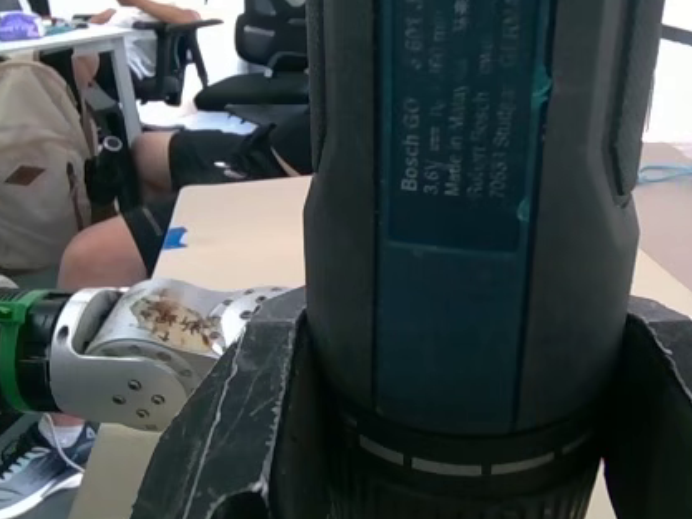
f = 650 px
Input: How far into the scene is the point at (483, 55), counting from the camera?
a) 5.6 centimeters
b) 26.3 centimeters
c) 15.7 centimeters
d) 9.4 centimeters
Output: a) 5.6 centimeters
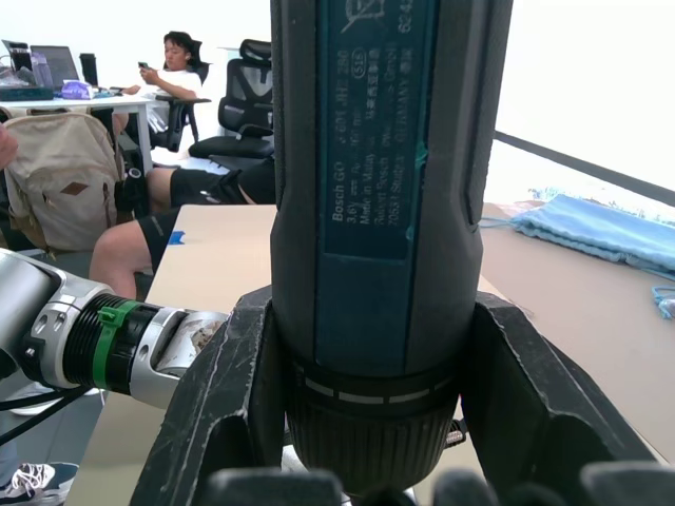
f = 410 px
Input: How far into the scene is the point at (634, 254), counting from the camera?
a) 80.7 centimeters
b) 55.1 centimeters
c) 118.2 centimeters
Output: b) 55.1 centimeters
